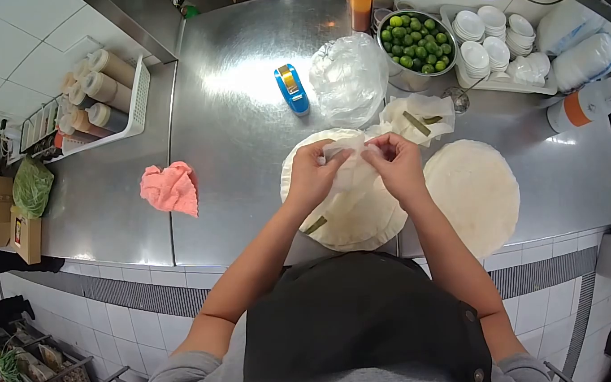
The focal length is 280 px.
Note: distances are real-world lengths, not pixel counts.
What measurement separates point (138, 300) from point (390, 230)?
192.7cm

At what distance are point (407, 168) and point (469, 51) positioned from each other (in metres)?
0.375

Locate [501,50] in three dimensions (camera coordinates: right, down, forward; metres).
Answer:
(0.467, -0.348, 0.478)

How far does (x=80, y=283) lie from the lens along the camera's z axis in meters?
1.736

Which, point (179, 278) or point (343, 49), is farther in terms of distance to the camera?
point (179, 278)

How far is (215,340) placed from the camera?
0.296 m

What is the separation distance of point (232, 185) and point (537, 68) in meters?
0.831

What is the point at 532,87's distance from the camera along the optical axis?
48.7 cm

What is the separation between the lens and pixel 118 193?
68.1 cm

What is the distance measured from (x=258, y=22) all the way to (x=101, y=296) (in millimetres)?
2302

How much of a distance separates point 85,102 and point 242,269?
58.5 centimetres

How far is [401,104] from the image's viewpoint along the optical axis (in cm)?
57.3

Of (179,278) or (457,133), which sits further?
(179,278)

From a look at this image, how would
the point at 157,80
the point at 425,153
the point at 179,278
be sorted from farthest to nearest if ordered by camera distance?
1. the point at 179,278
2. the point at 157,80
3. the point at 425,153

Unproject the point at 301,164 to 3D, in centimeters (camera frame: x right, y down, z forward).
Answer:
(-0.7, -3.8, 40.0)

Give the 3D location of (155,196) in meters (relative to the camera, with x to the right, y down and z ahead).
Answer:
(-0.374, 0.011, 0.616)

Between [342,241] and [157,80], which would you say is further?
[157,80]

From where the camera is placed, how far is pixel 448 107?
56.1 centimetres

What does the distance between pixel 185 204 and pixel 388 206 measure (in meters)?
0.478

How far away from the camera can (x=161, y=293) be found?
162.5cm

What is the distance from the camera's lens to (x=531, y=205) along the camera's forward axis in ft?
1.720

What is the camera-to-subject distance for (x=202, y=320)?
357 mm

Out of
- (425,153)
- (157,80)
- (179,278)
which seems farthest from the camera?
(179,278)
